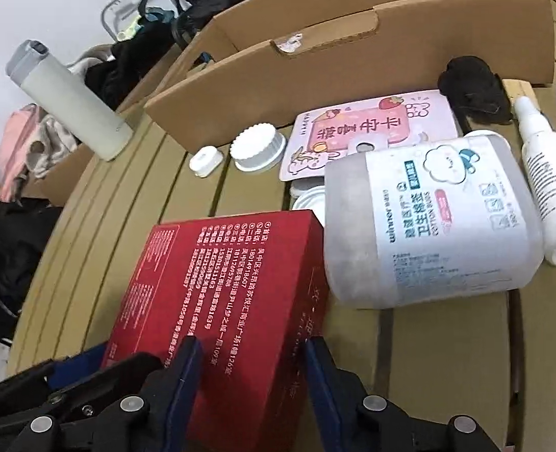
Of the white tub located at (432, 219) and the white flask located at (70, 101), nearest the camera position is the white tub.
Looking through the camera, pixel (217, 116) is about 23.5 cm away.
Relative to the camera, the pink card located at (371, 132) is deeper than pixel (390, 438) by 10.9 cm.
The open cardboard tray located at (361, 45) is at a depth of 16.8 cm.
